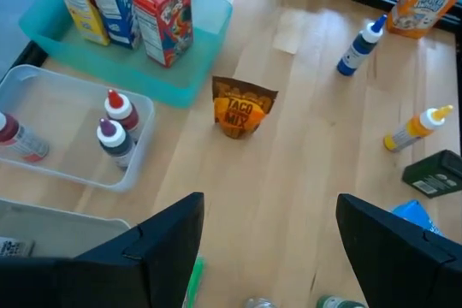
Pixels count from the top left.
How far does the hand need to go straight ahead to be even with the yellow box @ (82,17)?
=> 35.2 cm.
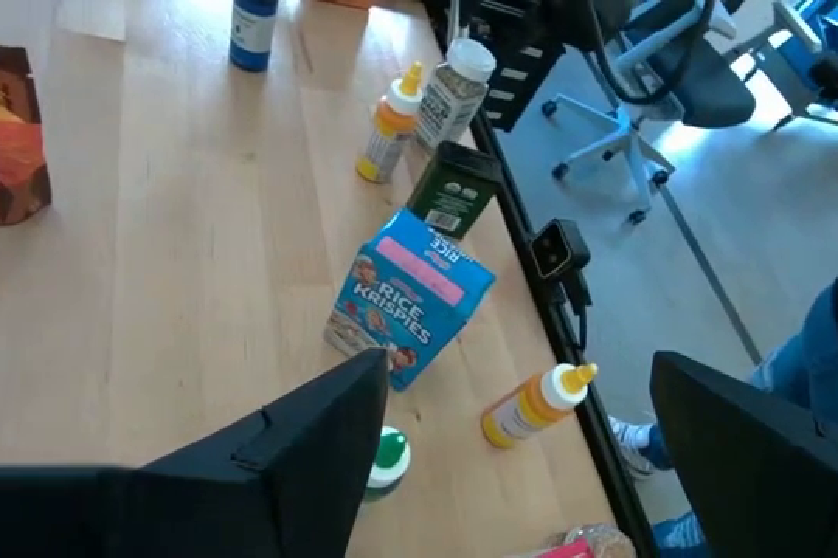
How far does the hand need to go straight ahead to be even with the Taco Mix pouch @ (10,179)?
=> 19.4 cm.
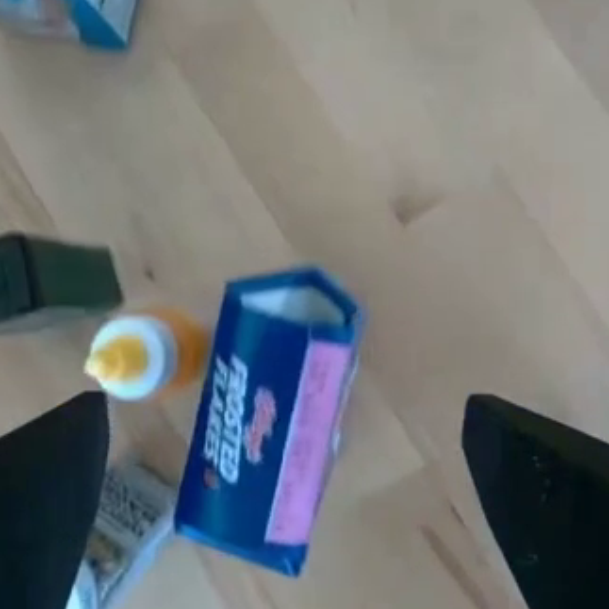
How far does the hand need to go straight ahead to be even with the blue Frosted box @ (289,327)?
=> 4.9 cm.
